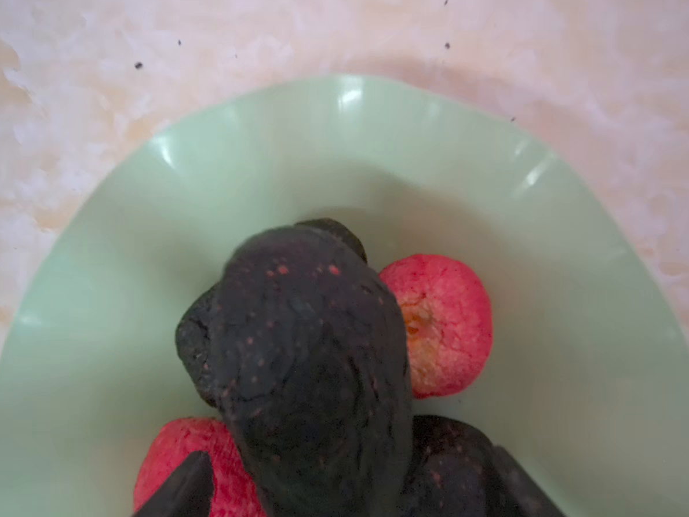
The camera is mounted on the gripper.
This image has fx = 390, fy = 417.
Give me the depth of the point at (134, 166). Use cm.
About 14.4 centimeters
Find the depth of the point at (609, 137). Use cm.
About 19.7 centimeters
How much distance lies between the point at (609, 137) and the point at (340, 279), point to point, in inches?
About 7.1 inches
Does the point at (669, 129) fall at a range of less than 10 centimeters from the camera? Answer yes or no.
No
